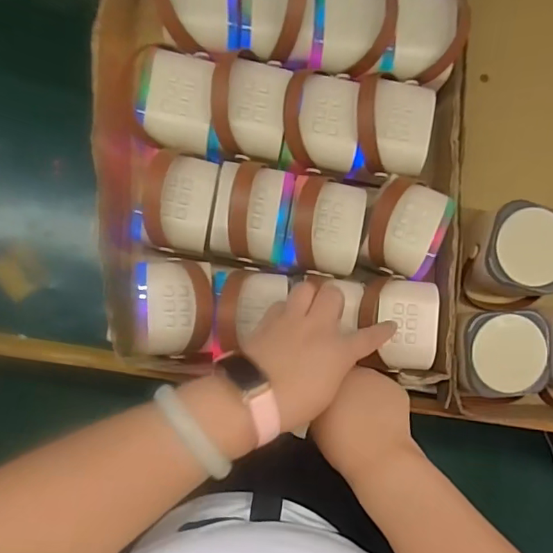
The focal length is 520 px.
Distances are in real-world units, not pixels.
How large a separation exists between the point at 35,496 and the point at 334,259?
31.2 centimetres

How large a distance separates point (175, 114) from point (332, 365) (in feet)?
0.892

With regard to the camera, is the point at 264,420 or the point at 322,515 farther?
the point at 322,515

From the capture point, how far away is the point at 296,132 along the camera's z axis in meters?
0.490

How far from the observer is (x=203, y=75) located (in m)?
0.489

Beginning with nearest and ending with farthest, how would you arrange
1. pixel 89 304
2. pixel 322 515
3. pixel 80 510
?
pixel 80 510 < pixel 322 515 < pixel 89 304

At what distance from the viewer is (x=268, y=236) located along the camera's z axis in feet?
1.600

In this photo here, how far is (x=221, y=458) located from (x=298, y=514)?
0.096m

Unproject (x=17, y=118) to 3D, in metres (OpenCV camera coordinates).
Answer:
(-0.293, -0.176, 0.612)

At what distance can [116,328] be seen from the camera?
1.626 ft

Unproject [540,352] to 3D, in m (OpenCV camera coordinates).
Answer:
(0.267, 0.077, 0.517)

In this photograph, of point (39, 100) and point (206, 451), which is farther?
point (39, 100)

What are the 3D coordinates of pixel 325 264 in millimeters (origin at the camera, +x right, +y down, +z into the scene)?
(46, -10, 492)

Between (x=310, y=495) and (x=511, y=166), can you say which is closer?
(x=310, y=495)

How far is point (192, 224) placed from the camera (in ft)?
1.592

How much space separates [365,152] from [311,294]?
0.162m

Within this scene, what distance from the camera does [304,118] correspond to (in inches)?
19.48

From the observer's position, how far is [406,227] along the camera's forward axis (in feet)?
1.621

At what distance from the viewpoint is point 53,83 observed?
0.623 m

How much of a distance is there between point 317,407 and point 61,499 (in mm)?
180

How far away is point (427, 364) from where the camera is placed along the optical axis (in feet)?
1.599

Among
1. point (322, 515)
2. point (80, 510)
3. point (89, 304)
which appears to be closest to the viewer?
point (80, 510)

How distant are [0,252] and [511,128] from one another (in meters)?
0.574
